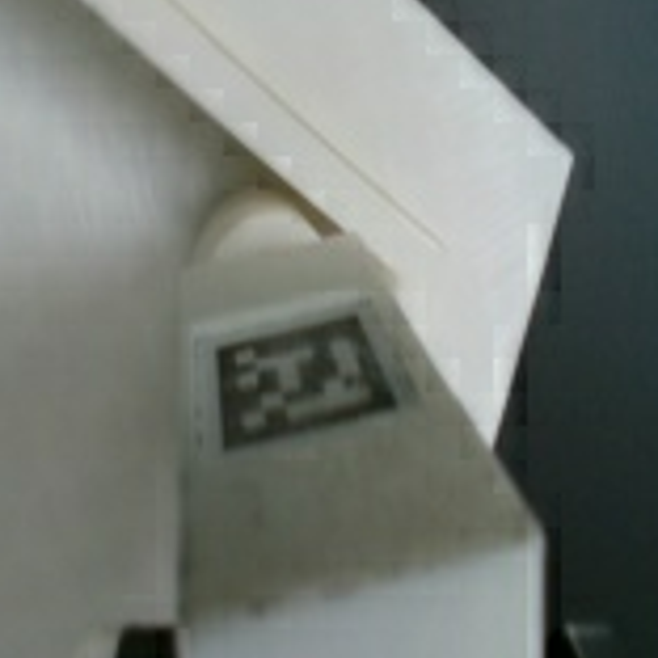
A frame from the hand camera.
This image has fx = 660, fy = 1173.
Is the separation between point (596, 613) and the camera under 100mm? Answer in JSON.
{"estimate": false}
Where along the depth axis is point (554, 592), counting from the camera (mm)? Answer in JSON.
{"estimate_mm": 179}
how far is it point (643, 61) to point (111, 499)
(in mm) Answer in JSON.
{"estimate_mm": 140}
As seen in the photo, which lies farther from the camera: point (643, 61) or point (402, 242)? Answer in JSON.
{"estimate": "point (643, 61)"}
